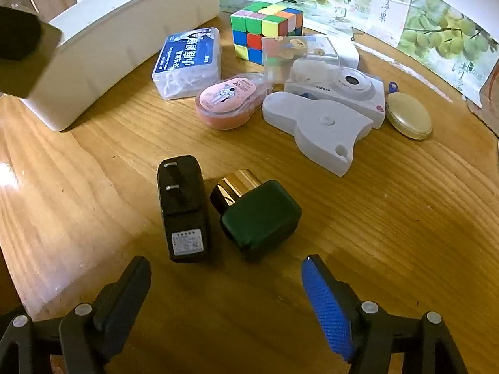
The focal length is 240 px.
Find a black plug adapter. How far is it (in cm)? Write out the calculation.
Pixel: (184, 211)
Opposite edges: (178, 156), (190, 263)
Size in pixels = √((190 − 178)² + (263 − 156)²) = 108 px
True size ≈ 6.0 cm
Depth = focal length × true size ÷ size in pixels = 240 × 6.0 ÷ 108 = 13.3 cm
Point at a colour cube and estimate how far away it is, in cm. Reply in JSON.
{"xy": [265, 28], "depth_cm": 18.4}
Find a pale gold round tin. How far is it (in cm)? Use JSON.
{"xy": [409, 115], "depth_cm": 16.4}
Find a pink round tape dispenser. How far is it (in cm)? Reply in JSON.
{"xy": [228, 105], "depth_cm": 18.0}
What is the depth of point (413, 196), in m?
0.15
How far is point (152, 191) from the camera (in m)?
0.17
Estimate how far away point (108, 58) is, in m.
0.21
